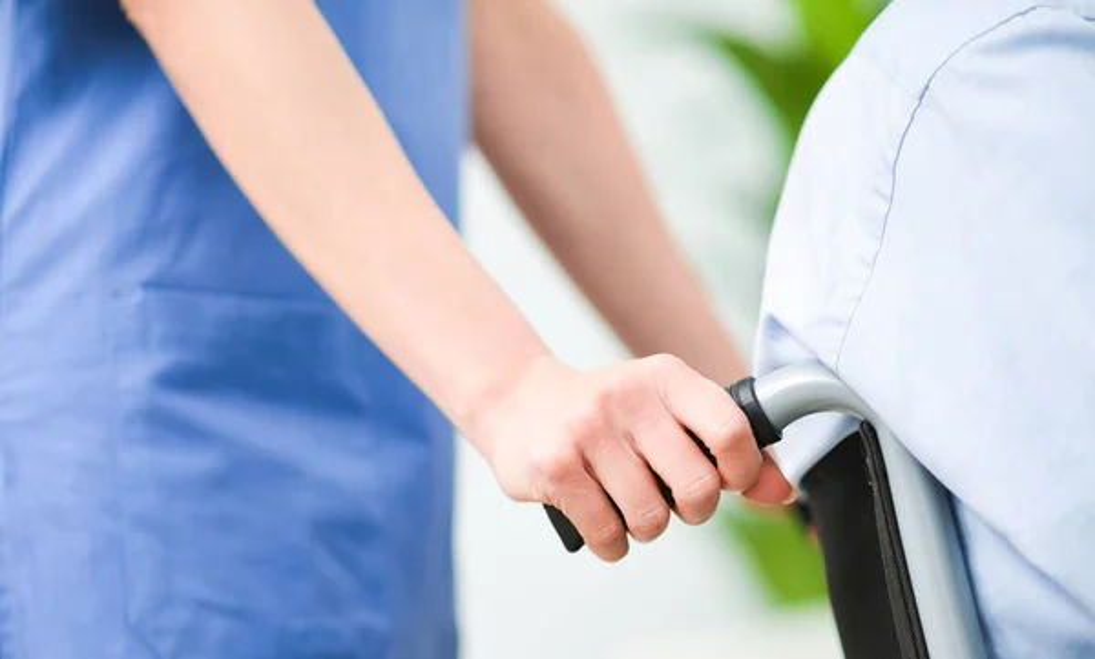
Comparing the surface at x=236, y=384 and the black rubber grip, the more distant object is the surface at x=236, y=384.
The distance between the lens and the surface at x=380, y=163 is 1.053 meters.
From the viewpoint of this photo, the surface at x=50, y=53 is 1.149 meters away.
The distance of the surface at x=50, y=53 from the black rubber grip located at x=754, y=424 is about 0.445 meters.
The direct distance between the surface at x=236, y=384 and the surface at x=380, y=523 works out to 0.109 meters.
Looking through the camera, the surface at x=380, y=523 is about 1.181 meters away.
